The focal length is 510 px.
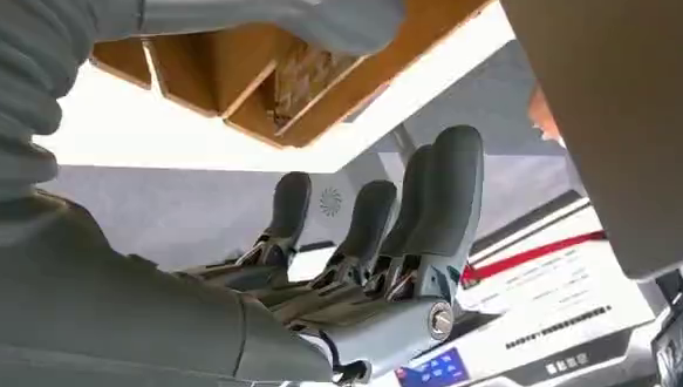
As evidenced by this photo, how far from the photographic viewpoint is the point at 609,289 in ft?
19.61

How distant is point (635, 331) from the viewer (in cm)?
580.0

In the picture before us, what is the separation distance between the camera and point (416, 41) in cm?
18.3

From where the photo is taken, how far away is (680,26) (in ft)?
0.66

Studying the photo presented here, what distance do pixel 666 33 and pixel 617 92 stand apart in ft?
0.10

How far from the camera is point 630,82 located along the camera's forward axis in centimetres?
21.2

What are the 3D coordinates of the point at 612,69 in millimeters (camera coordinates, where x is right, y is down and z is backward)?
(124, -57, -219)

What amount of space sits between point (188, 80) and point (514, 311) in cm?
697.0

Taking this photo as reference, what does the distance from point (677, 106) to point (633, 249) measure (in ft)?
0.21

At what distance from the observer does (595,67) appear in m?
0.23

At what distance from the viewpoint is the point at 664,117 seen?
19.9 centimetres

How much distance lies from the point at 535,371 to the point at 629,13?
7024mm

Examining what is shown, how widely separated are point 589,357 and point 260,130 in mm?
6950

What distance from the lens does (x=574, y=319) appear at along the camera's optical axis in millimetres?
6168

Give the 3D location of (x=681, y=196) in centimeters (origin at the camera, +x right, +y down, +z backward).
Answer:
(13.7, 0.1, -18.9)

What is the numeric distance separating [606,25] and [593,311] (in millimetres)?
6770

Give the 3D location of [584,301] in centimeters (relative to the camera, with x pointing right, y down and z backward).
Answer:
(308.7, 138.5, -612.0)

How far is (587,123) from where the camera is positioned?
224 millimetres
